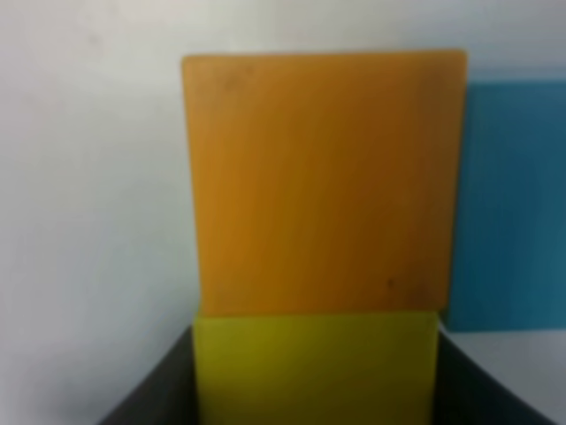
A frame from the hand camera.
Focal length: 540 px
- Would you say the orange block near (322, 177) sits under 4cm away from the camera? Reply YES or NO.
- NO
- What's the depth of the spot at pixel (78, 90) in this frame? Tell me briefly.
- I'd say 12.1cm.
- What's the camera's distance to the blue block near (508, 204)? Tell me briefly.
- I'd say 10.3cm.
